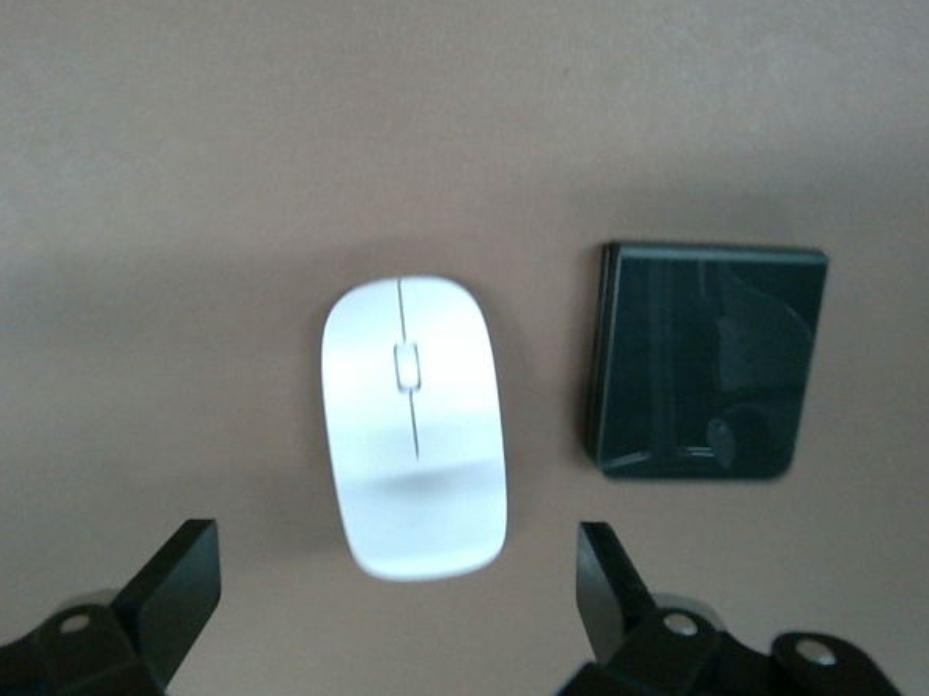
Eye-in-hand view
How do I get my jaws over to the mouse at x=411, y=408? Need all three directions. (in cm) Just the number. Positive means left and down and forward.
(-0.2, -3.2, +3.8)
